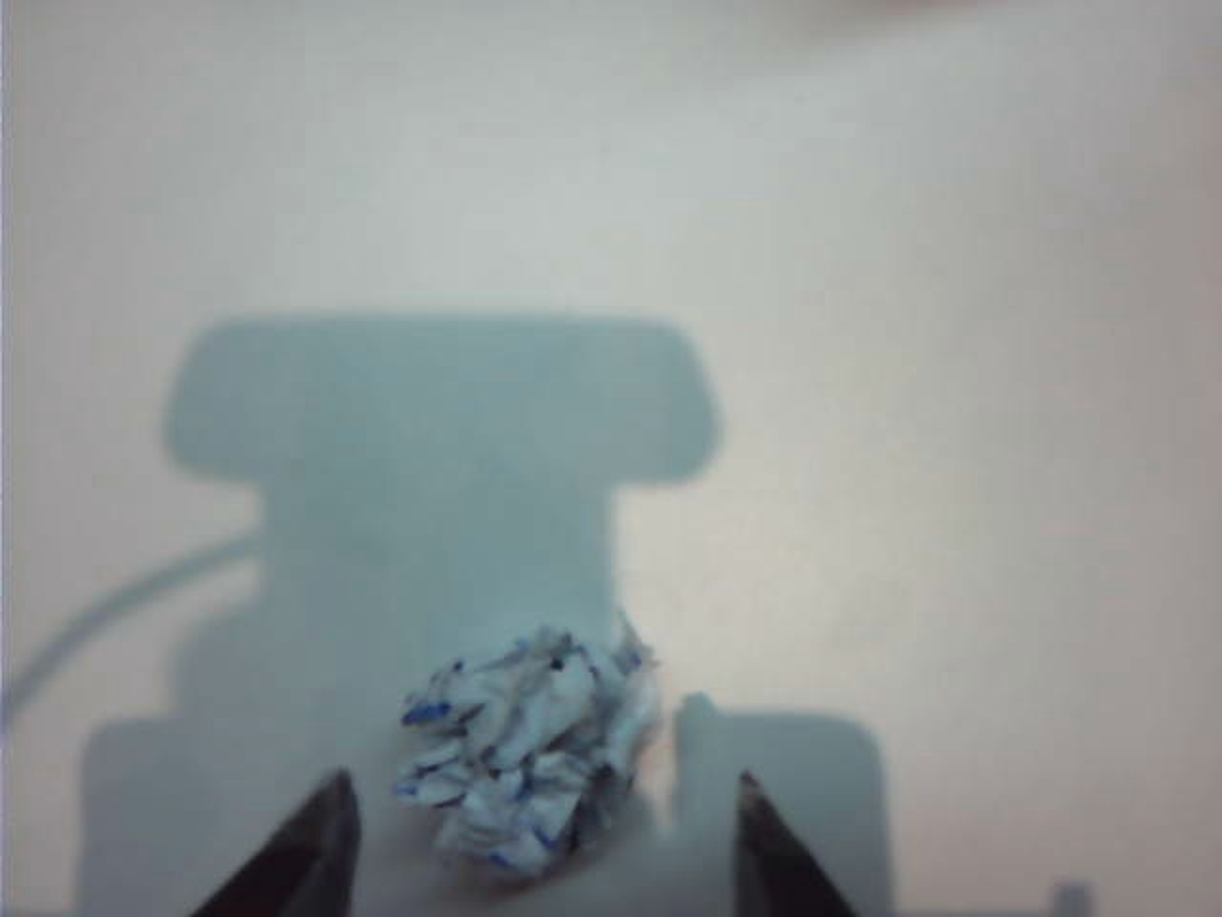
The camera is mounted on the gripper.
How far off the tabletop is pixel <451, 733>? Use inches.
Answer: 0.6
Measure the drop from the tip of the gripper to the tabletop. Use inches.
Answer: 1.5
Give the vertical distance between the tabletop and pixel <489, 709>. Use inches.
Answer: 0.8
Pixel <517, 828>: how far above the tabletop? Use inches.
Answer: 1.0
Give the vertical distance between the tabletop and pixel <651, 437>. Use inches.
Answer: 0.0
